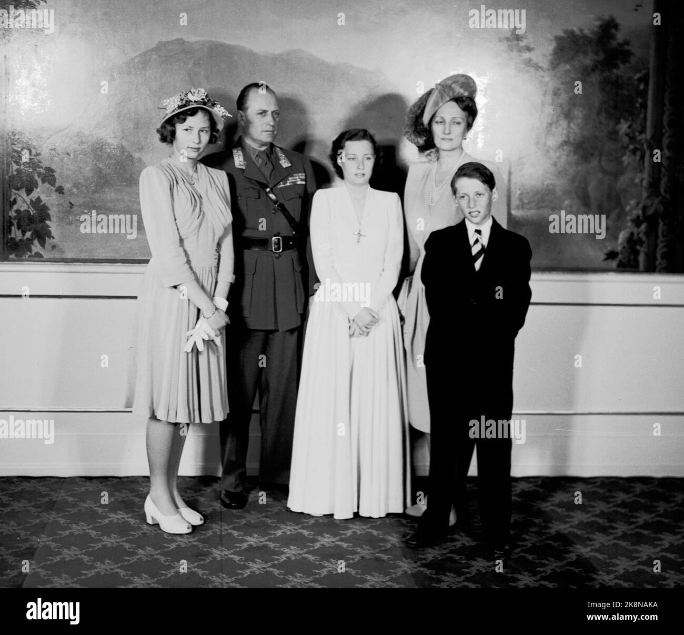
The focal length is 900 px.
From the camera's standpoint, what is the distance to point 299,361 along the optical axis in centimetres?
518

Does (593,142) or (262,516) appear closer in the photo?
(262,516)

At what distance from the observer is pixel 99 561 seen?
4016 millimetres

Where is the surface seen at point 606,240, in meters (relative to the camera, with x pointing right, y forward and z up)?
(1.65, 5.58, 0.48)

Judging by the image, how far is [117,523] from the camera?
14.9 feet

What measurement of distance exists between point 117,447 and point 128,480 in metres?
0.23

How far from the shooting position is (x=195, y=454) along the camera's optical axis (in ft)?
17.7

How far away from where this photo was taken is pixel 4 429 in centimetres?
531

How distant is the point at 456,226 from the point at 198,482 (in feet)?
7.26

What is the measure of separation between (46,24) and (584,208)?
3.41m

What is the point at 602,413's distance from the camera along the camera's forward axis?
18.4 feet

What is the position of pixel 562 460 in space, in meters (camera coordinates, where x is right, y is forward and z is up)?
(1.38, 5.58, -0.89)

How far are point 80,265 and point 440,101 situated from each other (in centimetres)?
230

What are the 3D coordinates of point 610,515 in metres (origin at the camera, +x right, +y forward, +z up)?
(1.44, 4.80, -1.06)

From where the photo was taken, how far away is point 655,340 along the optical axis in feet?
18.4

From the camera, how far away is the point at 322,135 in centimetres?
534

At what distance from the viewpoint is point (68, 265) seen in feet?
17.3

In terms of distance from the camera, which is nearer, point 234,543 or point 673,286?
point 234,543

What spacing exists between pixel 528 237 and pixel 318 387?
5.79ft

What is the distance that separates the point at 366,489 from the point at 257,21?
9.12 feet
